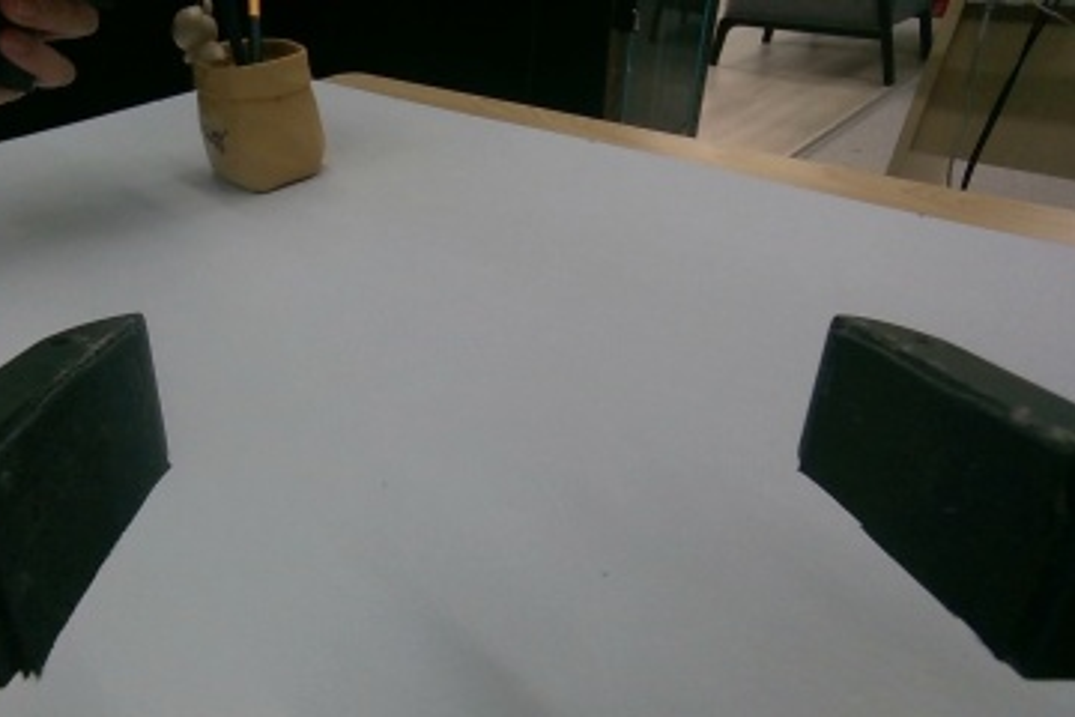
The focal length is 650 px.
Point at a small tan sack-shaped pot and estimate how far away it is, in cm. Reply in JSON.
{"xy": [255, 100], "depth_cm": 38.0}
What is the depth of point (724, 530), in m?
0.187
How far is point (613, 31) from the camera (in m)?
1.440
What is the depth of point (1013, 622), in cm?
6.3
